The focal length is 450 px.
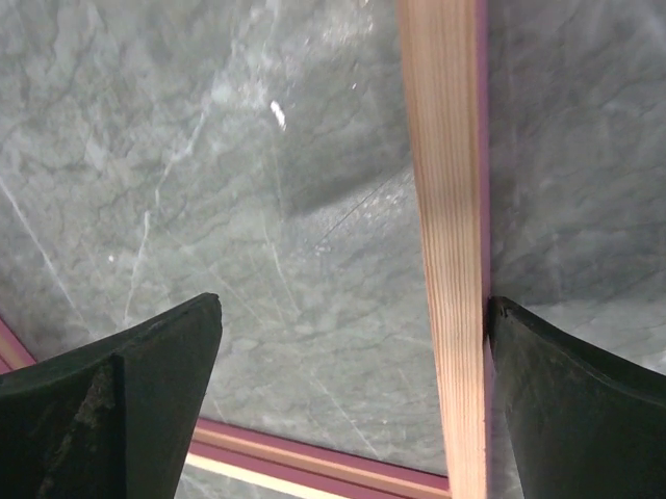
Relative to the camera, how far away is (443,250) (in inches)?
5.20

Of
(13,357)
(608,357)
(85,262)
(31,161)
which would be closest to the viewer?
(608,357)

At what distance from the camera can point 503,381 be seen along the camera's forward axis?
0.127 m

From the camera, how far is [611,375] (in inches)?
3.06

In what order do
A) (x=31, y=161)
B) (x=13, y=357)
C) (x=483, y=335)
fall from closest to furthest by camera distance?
(x=483, y=335)
(x=31, y=161)
(x=13, y=357)

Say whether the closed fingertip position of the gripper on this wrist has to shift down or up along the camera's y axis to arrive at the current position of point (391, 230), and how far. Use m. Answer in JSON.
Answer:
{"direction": "up", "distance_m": 0.024}

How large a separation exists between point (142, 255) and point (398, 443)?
15.3cm

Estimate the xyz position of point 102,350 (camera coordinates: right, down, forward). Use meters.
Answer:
(-0.048, 0.021, 0.098)

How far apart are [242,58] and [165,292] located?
129mm

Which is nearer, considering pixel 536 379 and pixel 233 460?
pixel 536 379

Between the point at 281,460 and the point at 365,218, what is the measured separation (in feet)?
0.606

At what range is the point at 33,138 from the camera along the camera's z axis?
0.194 metres

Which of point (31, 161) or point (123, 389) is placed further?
point (31, 161)

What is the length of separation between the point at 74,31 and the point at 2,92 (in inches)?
2.13

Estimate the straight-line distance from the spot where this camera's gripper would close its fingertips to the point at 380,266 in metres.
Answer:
0.020

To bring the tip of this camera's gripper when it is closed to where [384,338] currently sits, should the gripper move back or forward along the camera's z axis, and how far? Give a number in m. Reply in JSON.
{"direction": "forward", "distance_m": 0.033}

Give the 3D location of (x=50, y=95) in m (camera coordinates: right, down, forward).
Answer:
(-0.105, -0.057, 0.175)

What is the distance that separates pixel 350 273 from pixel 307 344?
0.052 m

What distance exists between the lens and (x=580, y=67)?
10.1 cm

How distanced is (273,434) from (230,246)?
13.7 cm

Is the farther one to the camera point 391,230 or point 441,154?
point 391,230

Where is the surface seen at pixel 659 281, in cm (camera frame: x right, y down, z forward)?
(9.5, 0.9, 12.3)

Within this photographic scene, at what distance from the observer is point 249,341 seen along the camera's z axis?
22.1cm

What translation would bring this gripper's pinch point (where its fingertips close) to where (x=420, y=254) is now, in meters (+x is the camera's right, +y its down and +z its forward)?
(0.023, -0.016, 0.002)

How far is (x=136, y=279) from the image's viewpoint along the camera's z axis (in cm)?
22.6

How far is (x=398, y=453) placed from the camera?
229 millimetres

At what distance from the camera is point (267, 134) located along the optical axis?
0.147 m
